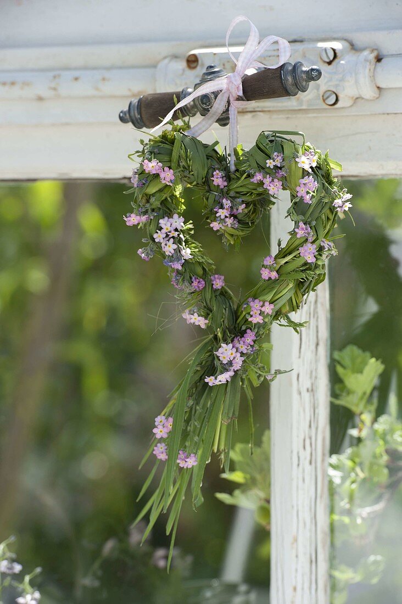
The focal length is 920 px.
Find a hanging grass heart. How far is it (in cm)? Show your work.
Position in the image: (209, 294)
Edges: (173, 541), (260, 133)
Apparent span = √((260 − 173)² + (541 − 133)²) = 417 px
Actual span ≈ 22.0 cm
Depth = focal length × actual span ÷ apparent span = 920 × 22.0 ÷ 417 = 48.5 cm
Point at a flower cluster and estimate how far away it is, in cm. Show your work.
Position in the image: (232, 357)
Edges: (211, 385), (251, 331)
Apparent span = √((251 − 211)² + (385 − 331)²) = 67 px
Actual span ≈ 3.5 cm
Depth = focal length × actual span ÷ apparent span = 920 × 3.5 ÷ 67 = 48.1 cm
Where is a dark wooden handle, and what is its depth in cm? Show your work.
Position in the image: (250, 92)
Edges: (139, 112), (281, 82)
Apparent span = √((281 − 139)² + (112 − 82)²) = 145 px
Actual span ≈ 7.9 cm
Depth = focal length × actual span ÷ apparent span = 920 × 7.9 ÷ 145 = 50.1 cm
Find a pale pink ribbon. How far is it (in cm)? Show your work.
Position in the image: (232, 83)
Edges: (197, 136), (267, 35)
Apparent span = √((267 − 197)² + (136 − 35)²) = 123 px
Actual span ≈ 6.5 cm
Depth = focal length × actual span ÷ apparent span = 920 × 6.5 ÷ 123 = 48.6 cm
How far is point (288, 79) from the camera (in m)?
0.486
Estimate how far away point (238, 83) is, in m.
0.489
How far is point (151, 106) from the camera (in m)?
0.523
